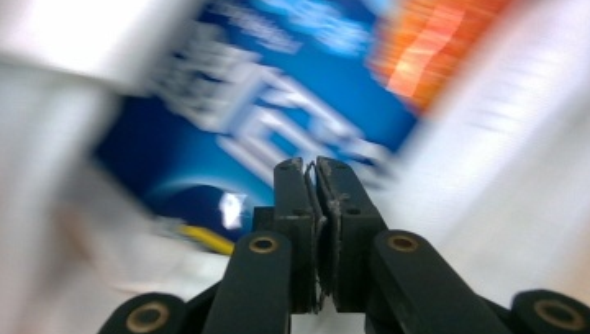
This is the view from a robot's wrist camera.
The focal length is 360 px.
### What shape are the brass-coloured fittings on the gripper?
Round, like small rings.

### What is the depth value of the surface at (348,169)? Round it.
0.10 metres

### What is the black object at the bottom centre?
It is a gripper with its two jaws close together.

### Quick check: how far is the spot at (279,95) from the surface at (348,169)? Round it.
0.05 metres

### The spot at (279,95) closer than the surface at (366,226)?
nope

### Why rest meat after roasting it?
Resting lets the juices settle, so less runs out when the meat is cut.

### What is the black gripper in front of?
The black gripper is in front of a blurry blue package with white lettering.

